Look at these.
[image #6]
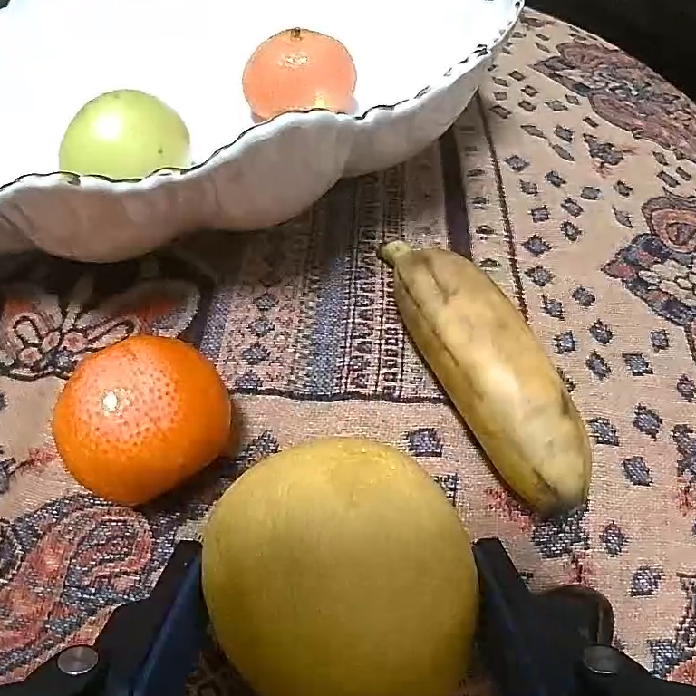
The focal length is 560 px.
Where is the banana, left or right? right
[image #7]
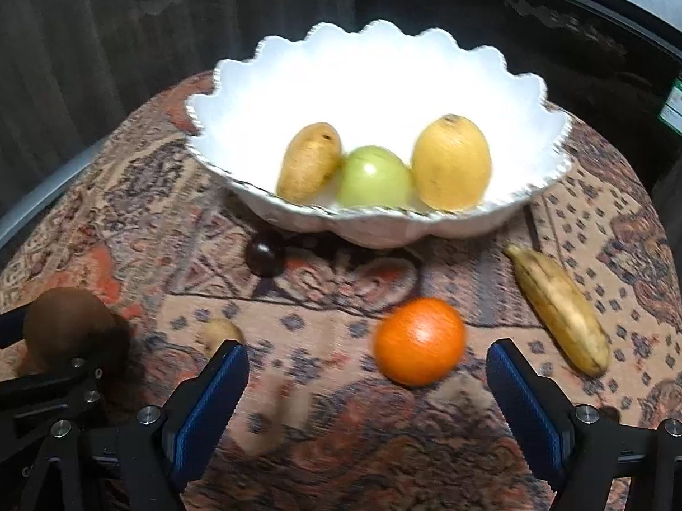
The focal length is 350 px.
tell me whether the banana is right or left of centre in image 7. right
